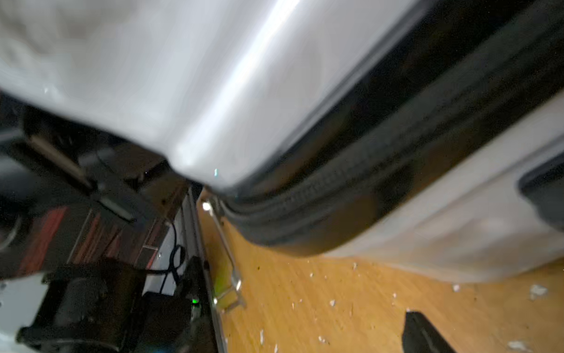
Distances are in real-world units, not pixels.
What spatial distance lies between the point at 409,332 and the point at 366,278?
12.4 centimetres

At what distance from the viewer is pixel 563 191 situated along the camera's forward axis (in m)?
0.07

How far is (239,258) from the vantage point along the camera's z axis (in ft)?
1.18

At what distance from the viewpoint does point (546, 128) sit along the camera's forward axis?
0.06 metres

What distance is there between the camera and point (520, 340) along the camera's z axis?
0.422ft

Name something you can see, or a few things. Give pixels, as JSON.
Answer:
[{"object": "zippers", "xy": [356, 189]}]

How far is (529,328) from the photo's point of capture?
127 millimetres

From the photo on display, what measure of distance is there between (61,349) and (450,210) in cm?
35.9

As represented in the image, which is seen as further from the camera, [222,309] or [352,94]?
[222,309]

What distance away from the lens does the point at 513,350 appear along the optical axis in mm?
130

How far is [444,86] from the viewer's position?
0.184 ft

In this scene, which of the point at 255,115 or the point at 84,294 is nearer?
the point at 255,115

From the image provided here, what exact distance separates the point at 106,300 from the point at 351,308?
0.800 ft

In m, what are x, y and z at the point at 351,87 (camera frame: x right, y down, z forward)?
(0.013, -0.016, 0.058)

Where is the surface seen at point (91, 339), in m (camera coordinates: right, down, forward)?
(-0.171, 0.135, 0.300)

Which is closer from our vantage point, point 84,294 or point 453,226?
point 453,226

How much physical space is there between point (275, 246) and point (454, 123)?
5.2 centimetres

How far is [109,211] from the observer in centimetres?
17.5
